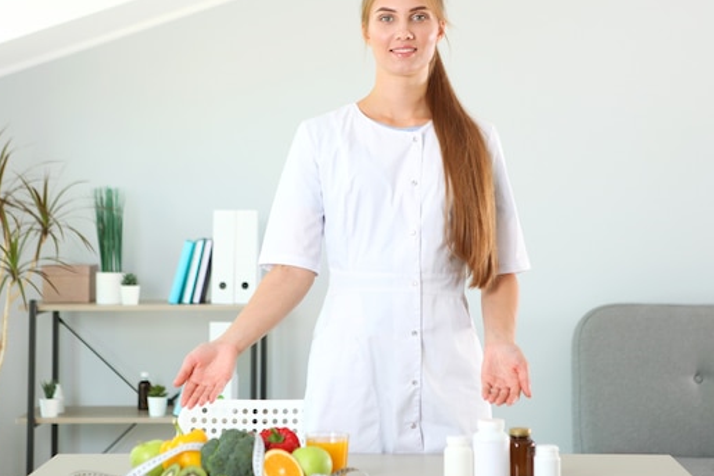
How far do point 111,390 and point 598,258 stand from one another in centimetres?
176

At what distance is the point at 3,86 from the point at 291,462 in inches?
120

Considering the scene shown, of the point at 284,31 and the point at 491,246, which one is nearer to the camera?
the point at 491,246

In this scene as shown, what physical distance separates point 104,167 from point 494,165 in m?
2.50

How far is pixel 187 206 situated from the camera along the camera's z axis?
4.49 m

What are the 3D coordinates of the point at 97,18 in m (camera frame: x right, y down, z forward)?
(-0.84, -0.71, 4.17)

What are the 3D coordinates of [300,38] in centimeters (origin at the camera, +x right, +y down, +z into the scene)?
(-20, -70, 450)

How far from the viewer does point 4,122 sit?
4.50 m

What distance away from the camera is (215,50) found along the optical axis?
4498mm

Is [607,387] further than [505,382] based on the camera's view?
Yes

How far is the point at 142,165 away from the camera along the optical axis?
4488 mm

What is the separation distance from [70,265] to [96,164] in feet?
1.34

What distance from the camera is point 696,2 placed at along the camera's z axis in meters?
4.49

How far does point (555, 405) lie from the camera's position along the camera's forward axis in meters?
4.47

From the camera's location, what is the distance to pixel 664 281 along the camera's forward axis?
4.48m

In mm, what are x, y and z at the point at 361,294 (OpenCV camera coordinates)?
(7, 96, 2155)

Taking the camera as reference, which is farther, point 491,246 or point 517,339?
point 517,339

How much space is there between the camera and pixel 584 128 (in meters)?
4.48

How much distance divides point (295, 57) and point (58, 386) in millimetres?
1388

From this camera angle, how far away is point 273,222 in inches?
87.7

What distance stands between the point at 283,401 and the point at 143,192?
1.94 metres
